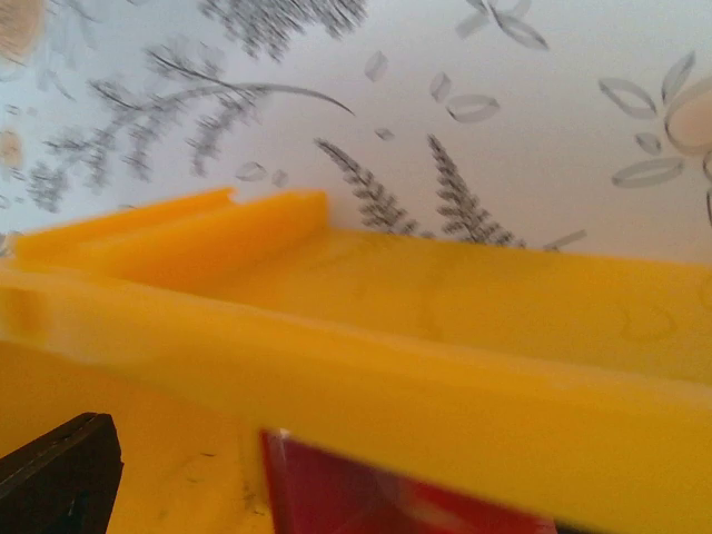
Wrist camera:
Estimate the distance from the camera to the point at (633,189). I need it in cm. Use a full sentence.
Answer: The estimated depth of the point at (633,189) from the camera is 9.6cm.
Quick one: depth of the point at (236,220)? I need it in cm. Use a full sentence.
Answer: The depth of the point at (236,220) is 10.2cm.
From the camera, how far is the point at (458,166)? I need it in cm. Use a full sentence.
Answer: The point at (458,166) has a depth from the camera of 10.8cm.
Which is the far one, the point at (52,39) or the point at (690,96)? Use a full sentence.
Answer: Of the point at (52,39) and the point at (690,96), the one sitting further away is the point at (52,39).
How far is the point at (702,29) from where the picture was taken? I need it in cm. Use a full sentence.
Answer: The z-distance from the camera to the point at (702,29) is 8.6cm.
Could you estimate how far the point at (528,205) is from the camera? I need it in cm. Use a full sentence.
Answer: In this image, the depth of the point at (528,205) is roughly 10.4cm.
